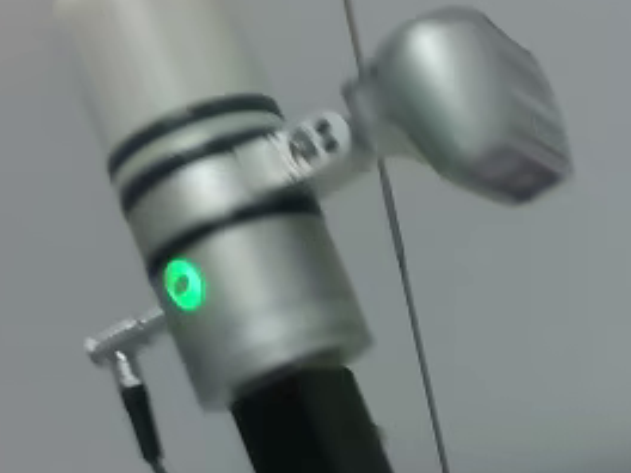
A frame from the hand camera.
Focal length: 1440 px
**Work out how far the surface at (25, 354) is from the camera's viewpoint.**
0.817 m

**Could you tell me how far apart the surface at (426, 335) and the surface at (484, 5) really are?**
0.197 m

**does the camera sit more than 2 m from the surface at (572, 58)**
No

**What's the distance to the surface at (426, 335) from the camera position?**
0.859 m

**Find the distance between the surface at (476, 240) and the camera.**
0.859 m

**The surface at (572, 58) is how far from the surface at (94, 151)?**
0.285 m

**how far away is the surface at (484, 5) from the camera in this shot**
0.847 m

